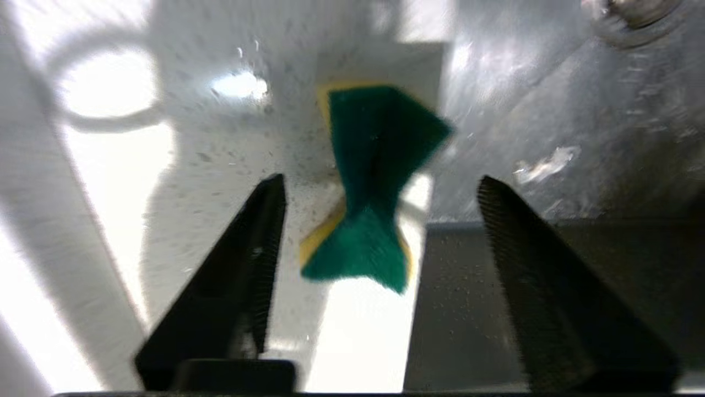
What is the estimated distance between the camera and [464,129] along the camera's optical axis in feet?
1.310

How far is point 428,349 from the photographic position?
308mm

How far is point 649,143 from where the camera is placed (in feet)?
1.375

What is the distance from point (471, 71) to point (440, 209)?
0.518 feet

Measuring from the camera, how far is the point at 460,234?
1.441 ft

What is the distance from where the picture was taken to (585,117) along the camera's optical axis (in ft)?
1.318

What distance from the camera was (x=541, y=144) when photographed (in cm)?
41.0

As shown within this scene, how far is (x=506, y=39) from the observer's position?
36.9cm

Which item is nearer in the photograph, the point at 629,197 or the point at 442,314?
the point at 442,314

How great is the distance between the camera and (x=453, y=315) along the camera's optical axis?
34.0 centimetres

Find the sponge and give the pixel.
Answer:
(371, 187)

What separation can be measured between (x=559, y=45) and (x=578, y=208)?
0.200 metres

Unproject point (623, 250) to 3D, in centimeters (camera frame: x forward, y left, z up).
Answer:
(42.0, -32.0, -5.3)

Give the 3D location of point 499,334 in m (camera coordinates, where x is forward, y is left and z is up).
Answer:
(0.321, -0.132, -0.117)

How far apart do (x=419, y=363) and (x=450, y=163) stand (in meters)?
0.221

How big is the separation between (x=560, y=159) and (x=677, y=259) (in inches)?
6.72
